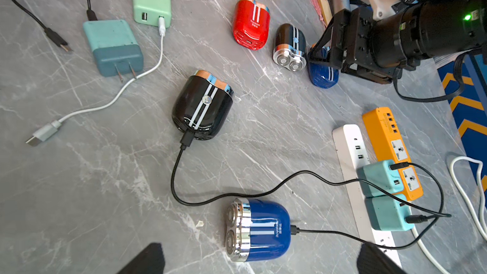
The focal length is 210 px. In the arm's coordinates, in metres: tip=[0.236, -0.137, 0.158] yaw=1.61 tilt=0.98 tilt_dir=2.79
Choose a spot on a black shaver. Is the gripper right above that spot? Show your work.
Black shaver: at (202, 107)
Where the gripper would land: (191, 242)
Gap right in the image ≈ -0.011 m (measured in the arm's xy plane; from this camera angle, the point appears right of the landing spot)
Gap up in the image ≈ 0.123 m
Image right, in the arm's axes = (cos(yaw), sin(yaw)) = (cos(1.61), sin(1.61)) = (-0.039, 0.999)
Image up, in the arm's axes = (-sin(yaw), cos(yaw)) = (-0.999, -0.039)
Move = gap right × image right + gap up × image up = -0.011 × (-0.039, 0.999) + 0.123 × (-0.999, -0.039) = (-0.122, -0.016) m
Target = tip + move = (0.236, -0.137) + (-0.122, -0.016) = (0.114, -0.153) m
Length of the move = √((-0.122)² + (-0.016)²) = 0.123 m
Lined up (within 0.02 m)? 0.123 ≥ 0.02, so no
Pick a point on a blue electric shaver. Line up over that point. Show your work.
Blue electric shaver: at (258, 229)
Where the gripper would land: (191, 242)
Gap right in the image ≈ 0.056 m
Gap up in the image ≈ 0.011 m
Image right, in the arm's axes = (cos(yaw), sin(yaw)) = (cos(1.61), sin(1.61)) = (-0.039, 0.999)
Image up, in the arm's axes = (-sin(yaw), cos(yaw)) = (-0.999, -0.039)
Move = gap right × image right + gap up × image up = 0.056 × (-0.039, 0.999) + 0.011 × (-0.999, -0.039) = (-0.013, 0.056) m
Target = tip + move = (0.236, -0.137) + (-0.013, 0.056) = (0.223, -0.081) m
Length of the move = √((-0.013)² + 0.056²) = 0.057 m
Lined up before the move (within 0.02 m)? 0.057 ≥ 0.02, so no
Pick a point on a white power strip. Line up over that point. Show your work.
White power strip: at (347, 143)
Where the gripper would land: (191, 242)
Gap right in the image ≈ 0.214 m
Gap up in the image ≈ 0.127 m
Image right, in the arm's axes = (cos(yaw), sin(yaw)) = (cos(1.61), sin(1.61)) = (-0.039, 0.999)
Image up, in the arm's axes = (-sin(yaw), cos(yaw)) = (-0.999, -0.039)
Move = gap right × image right + gap up × image up = 0.214 × (-0.039, 0.999) + 0.127 × (-0.999, -0.039) = (-0.135, 0.209) m
Target = tip + move = (0.236, -0.137) + (-0.135, 0.209) = (0.101, 0.072) m
Length of the move = √((-0.135)² + 0.209²) = 0.249 m
Lined up before the move (within 0.02 m)? 0.249 ≥ 0.02, so no
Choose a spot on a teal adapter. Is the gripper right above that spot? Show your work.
Teal adapter: at (388, 213)
Where the gripper would land: (191, 242)
Gap right in the image ≈ 0.233 m
Gap up in the image ≈ 0.029 m
Image right, in the arm's axes = (cos(yaw), sin(yaw)) = (cos(1.61), sin(1.61)) = (-0.039, 0.999)
Image up, in the arm's axes = (-sin(yaw), cos(yaw)) = (-0.999, -0.039)
Move = gap right × image right + gap up × image up = 0.233 × (-0.039, 0.999) + 0.029 × (-0.999, -0.039) = (-0.038, 0.232) m
Target = tip + move = (0.236, -0.137) + (-0.038, 0.232) = (0.198, 0.095) m
Length of the move = √((-0.038)² + 0.232²) = 0.235 m
Lined up (within 0.02 m)? 0.235 ≥ 0.02, so no
